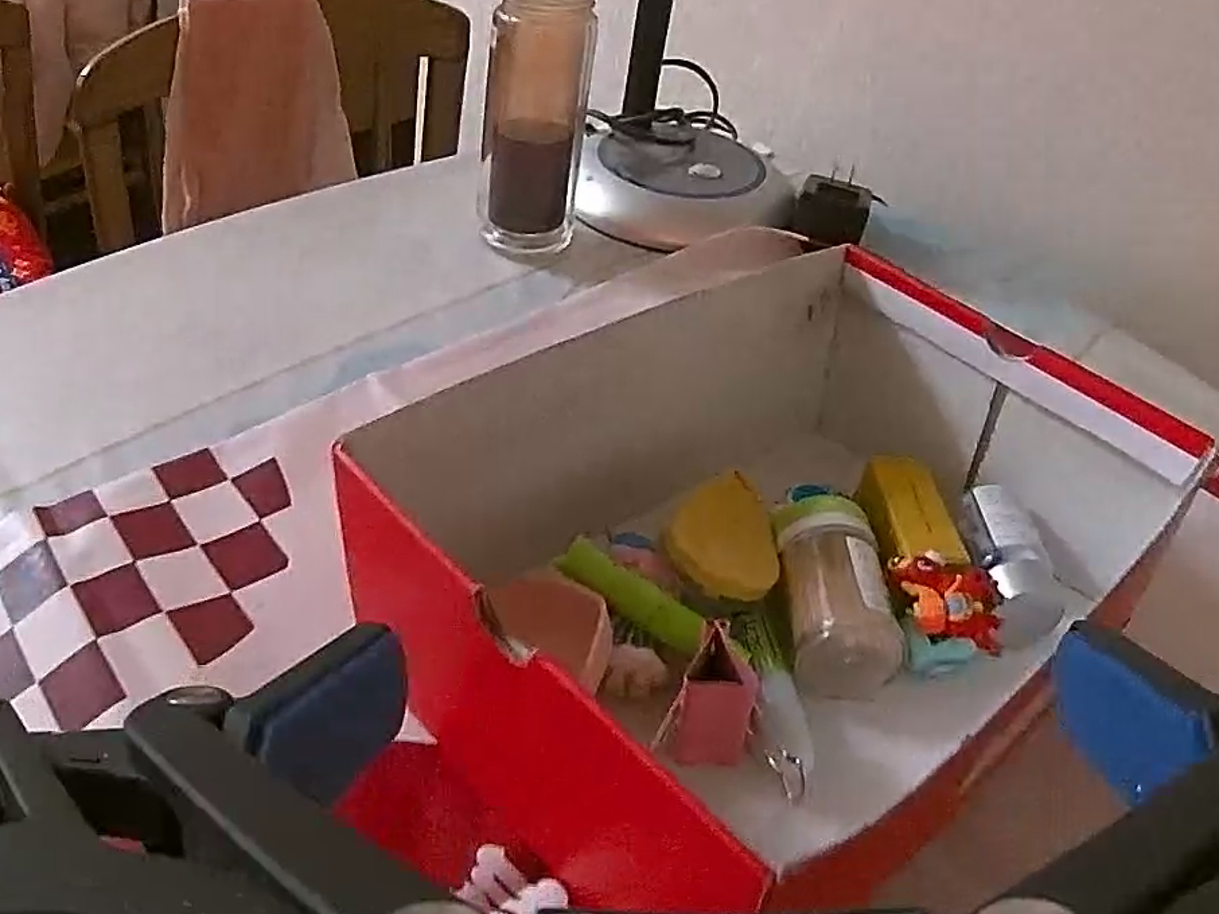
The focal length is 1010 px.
Width of the jar at x=844, y=631 please. Round it. approximately 4 cm
Checking: how far is the green tube at x=678, y=631 from my camera right now? Round it. approximately 37 cm
i need the depth for the jar at x=844, y=631
Round it. approximately 37 cm
